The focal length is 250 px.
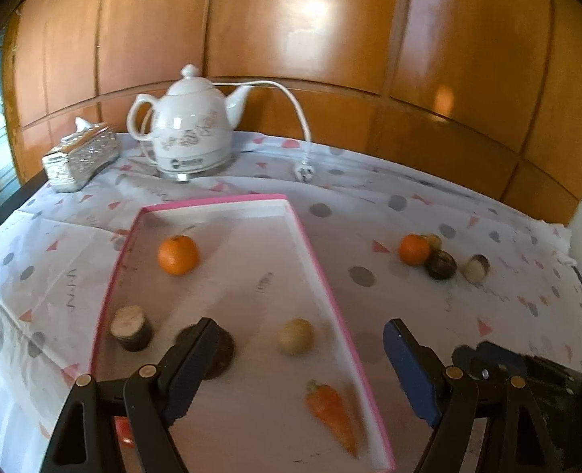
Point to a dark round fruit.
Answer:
[222, 350]

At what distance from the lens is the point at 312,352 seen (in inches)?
6.79

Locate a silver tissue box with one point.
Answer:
[81,157]

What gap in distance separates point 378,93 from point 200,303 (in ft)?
1.546

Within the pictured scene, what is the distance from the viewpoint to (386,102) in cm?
41.7

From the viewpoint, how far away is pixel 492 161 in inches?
16.37

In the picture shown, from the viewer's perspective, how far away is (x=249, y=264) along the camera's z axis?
0.787ft

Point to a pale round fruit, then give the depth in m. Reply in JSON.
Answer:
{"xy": [295, 336], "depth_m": 0.164}

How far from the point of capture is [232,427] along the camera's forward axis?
0.122 metres

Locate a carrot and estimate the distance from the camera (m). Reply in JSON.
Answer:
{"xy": [333, 416], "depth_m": 0.122}

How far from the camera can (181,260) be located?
207mm

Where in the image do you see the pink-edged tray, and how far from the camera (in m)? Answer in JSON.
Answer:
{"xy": [275, 267], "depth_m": 0.240}

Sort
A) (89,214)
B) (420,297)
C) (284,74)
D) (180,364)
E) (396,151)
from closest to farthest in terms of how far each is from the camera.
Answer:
(180,364) → (420,297) → (89,214) → (284,74) → (396,151)

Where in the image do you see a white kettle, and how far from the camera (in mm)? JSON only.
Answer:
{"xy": [188, 131], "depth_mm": 334}

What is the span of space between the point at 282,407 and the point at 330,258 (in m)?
0.161

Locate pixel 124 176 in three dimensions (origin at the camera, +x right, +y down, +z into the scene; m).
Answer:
(-0.307, -0.115, 0.370)

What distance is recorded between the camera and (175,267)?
0.675ft

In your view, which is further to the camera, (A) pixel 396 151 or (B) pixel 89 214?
(A) pixel 396 151

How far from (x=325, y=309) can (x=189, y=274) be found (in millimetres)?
132

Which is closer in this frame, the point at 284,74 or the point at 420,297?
the point at 420,297

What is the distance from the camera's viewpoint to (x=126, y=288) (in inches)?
7.68

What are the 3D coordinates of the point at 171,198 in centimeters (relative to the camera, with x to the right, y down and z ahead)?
(-16.8, -5.6, 31.8)

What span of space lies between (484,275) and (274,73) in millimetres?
500
